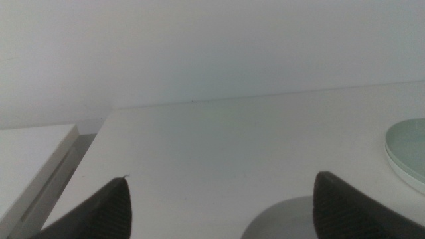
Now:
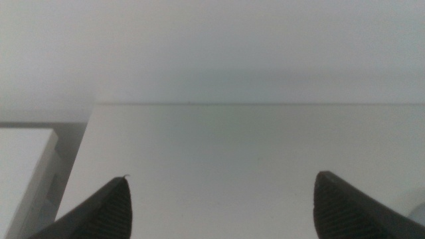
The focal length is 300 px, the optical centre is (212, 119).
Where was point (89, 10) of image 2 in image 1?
[109, 14]
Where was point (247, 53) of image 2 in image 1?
[235, 42]
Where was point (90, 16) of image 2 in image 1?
[110, 20]
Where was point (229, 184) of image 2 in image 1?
[230, 137]
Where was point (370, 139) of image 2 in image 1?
[355, 101]
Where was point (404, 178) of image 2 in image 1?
[391, 119]
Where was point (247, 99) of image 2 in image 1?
[242, 89]
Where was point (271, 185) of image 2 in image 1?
[268, 134]
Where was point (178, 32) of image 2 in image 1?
[178, 28]
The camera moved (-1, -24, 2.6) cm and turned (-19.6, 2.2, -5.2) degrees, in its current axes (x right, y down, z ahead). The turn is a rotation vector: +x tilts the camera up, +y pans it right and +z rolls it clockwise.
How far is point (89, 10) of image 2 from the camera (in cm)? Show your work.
Same point in image 1: (109, 14)
Lens distortion: small
Without the rotation = (109, 14) rotated by (19.6, -2.2, 5.2) degrees = (89, -139)
Shift in y = -139 - 10 = -149 px
Pixels from centre = -139 - 119 = -258 px
Depth = (focal length · move down - pixels from centre · move ahead) / shift = (300 · (-24) - (-258) · 2.6) / (-149) = (-7200 - (-670.8)) / (-149) = -6529.2 / (-149) = 43.8 cm
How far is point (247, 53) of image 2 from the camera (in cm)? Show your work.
Same point in image 1: (235, 42)
Lens distortion: small
Without the rotation = (235, 42) rotated by (19.6, -2.2, 5.2) degrees = (239, -80)
Shift in y = -80 - 53 = -133 px
Pixels from centre = -80 - 119 = -199 px
Depth = (focal length · move down - pixels from centre · move ahead) / shift = (300 · (-24) - (-199) · 2.6) / (-133) = (-7200 - (-517.4)) / (-133) = -6682.6 / (-133) = 50.2 cm
